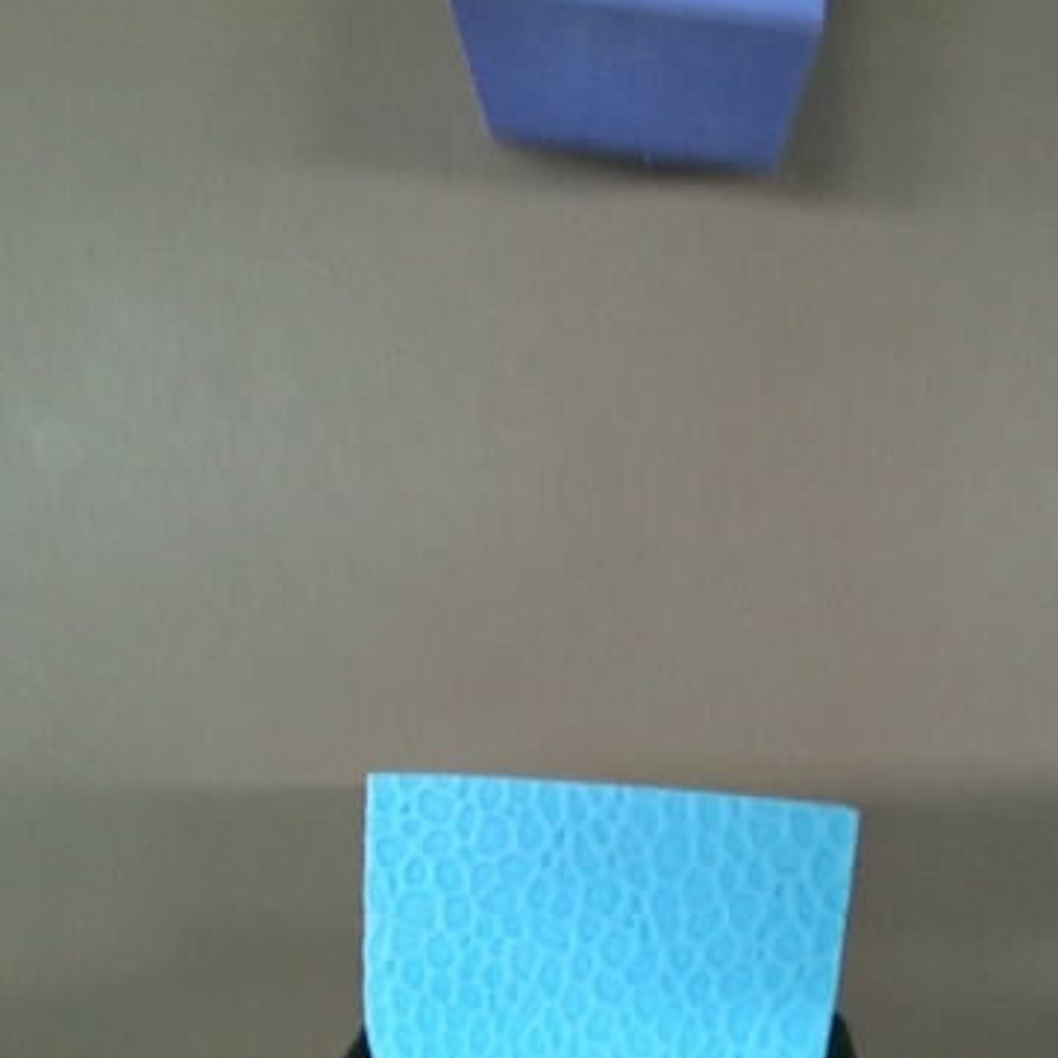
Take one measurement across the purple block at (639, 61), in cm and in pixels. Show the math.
Physical size ~ 6.0 cm
Edge pixels: (465, 61), (812, 61)
Apparent size = 812 - 465 = 347 px
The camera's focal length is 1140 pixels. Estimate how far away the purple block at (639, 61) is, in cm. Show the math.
Distance = focal length * physical size / apparent size = 1140 * 6.0 / 347 = 19.7 cm
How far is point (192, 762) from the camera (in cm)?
23.4
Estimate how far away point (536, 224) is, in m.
0.234
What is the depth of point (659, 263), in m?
0.236
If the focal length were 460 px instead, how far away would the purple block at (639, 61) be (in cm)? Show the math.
Distance = focal length * physical size / apparent size = 460 * 6.0 / 347 = 8.0 cm
